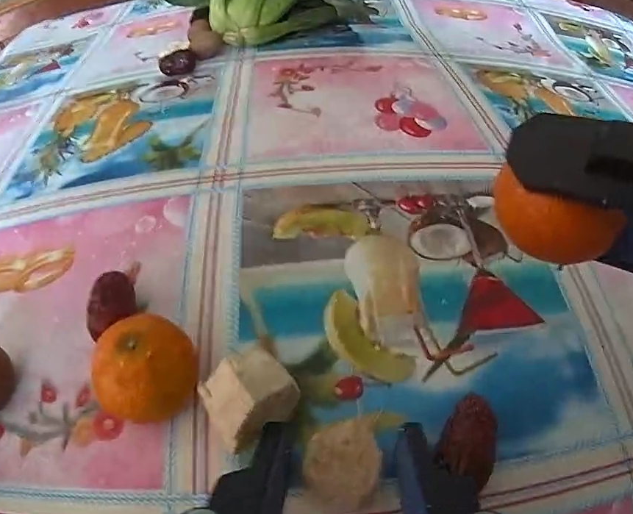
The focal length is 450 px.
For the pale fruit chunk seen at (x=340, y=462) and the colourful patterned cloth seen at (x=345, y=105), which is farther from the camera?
Probably the colourful patterned cloth.

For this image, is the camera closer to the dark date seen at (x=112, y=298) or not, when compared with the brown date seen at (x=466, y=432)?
no

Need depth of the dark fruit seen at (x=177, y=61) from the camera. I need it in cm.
The camera is 27.0 centimeters from the dark fruit seen at (x=177, y=61).

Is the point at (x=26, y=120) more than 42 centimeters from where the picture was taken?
no

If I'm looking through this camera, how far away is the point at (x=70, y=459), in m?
Estimated at 0.112 meters.

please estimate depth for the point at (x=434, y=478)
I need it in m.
Maybe 0.085 meters.

